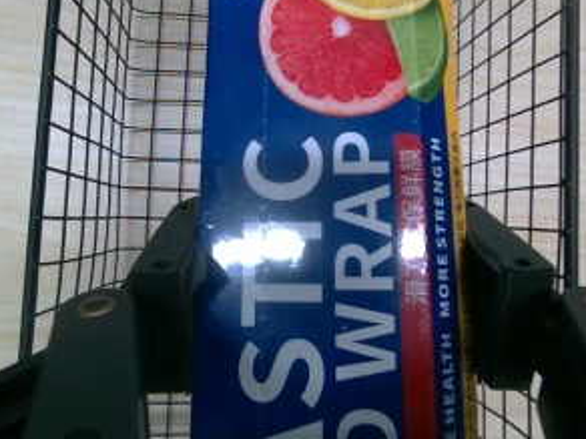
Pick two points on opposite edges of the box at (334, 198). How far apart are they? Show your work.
Real size ≈ 4.2 cm
Opposite edges: (201, 198), (462, 198)
Apparent size = 462 - 201 = 261 px
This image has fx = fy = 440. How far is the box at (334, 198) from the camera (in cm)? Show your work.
Depth = focal length · real size / apparent size = 440 · 4.2 / 261 = 7.1 cm
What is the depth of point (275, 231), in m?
0.068
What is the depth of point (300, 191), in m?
0.069
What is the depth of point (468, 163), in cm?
20.0
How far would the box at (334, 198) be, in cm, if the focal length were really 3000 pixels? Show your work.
Depth = focal length · real size / apparent size = 3000 · 4.2 / 261 = 48.3 cm
